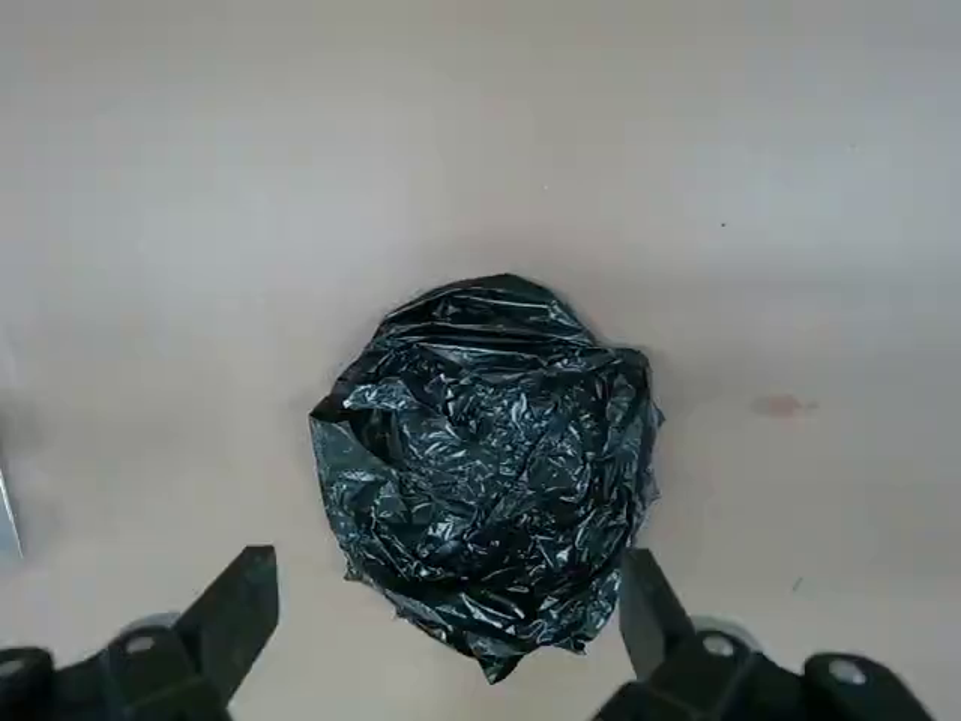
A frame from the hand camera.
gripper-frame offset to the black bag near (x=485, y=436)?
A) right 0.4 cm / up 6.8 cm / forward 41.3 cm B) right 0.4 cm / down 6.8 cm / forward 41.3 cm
B)
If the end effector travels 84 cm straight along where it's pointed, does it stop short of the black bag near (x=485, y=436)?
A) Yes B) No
B)
